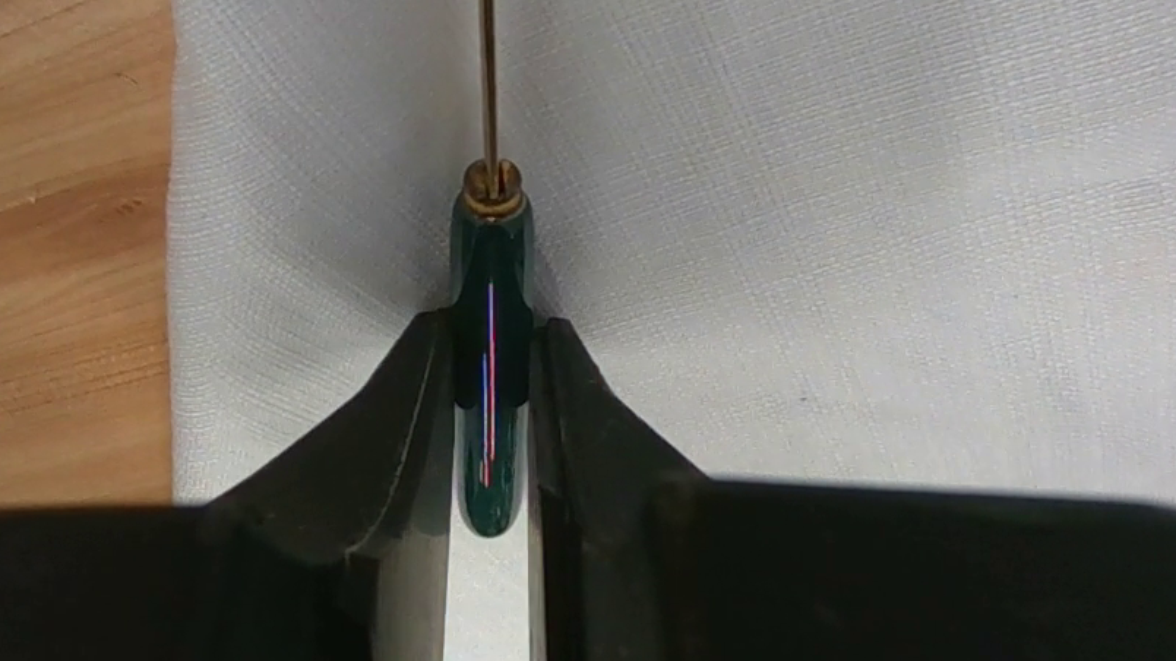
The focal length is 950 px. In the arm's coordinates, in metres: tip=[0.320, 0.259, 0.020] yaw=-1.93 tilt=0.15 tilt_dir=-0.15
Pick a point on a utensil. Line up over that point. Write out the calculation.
Utensil: pixel (487, 366)
Where the gripper would land: (484, 317)
Error right in the picture ≈ 0.001 m
Error up in the picture ≈ 0.004 m
Picture right, in the arm's axes = (cos(yaw), sin(yaw)) = (cos(-1.93), sin(-1.93)) = (-0.352, -0.936)
Picture up, in the arm's axes = (-sin(yaw), cos(yaw)) = (0.936, -0.352)
Move = error right × picture right + error up × picture up = 0.001 × (-0.352, -0.936) + 0.004 × (0.936, -0.352) = (0.003, -0.002) m
Goal = tip + move = (0.320, 0.259) + (0.003, -0.002) = (0.323, 0.257) m
Length of the move = √(0.003² + (-0.002)²) = 0.004 m
Lined up before moving (within 0.02 m)? 0.004 < 0.02, so yes
